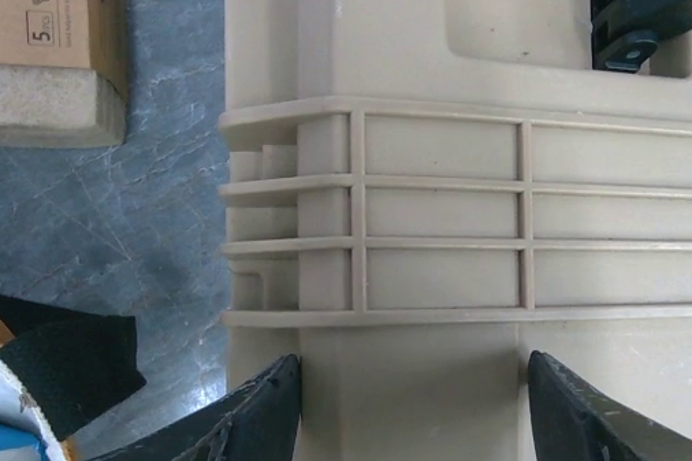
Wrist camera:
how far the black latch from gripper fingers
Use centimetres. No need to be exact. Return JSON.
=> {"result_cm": 12}
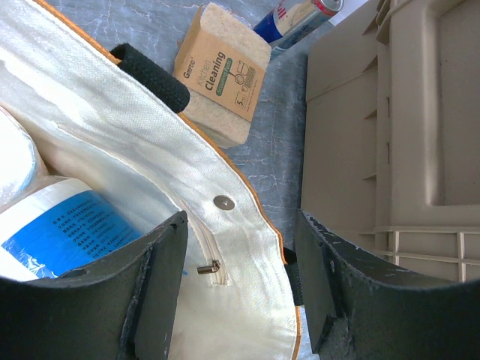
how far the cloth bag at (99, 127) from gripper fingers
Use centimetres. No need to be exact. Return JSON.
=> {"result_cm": 8}
